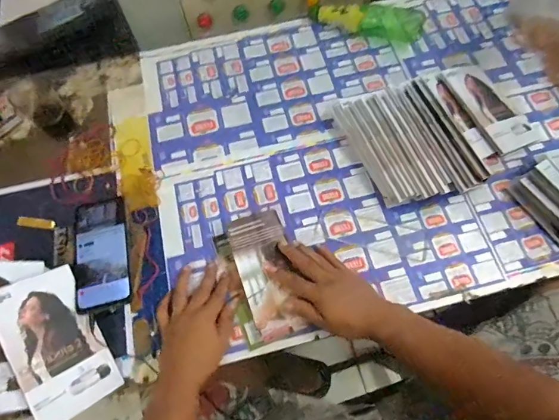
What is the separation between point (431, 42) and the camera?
74.4cm

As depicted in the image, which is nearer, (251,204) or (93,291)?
(93,291)

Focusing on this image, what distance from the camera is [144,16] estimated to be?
741 mm

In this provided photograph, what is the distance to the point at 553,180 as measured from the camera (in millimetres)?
569

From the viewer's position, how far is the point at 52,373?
1.513ft

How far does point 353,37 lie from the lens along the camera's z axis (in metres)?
0.739

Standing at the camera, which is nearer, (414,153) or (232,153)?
(414,153)

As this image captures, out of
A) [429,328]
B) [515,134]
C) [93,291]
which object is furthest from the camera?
[515,134]

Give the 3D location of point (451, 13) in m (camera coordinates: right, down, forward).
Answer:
(0.345, -0.394, 0.762)

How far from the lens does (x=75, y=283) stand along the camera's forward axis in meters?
0.516

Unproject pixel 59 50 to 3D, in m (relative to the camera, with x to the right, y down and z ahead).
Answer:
(-0.480, -0.348, 0.828)

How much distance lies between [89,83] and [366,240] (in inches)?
23.27

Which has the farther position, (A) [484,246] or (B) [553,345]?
(A) [484,246]

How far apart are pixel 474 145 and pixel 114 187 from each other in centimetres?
60.0

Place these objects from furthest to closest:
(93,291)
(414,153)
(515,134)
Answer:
(515,134), (414,153), (93,291)

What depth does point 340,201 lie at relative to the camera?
60.8 centimetres

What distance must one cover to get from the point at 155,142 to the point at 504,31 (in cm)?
69.8

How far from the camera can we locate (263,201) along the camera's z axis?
614 mm

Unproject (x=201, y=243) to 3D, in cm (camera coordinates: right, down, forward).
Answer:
(-12.1, 5.1, 58.9)

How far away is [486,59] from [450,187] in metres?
0.337

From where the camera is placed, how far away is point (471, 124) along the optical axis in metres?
0.632

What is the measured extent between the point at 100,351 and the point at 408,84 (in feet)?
1.891

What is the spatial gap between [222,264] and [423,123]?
36.5cm
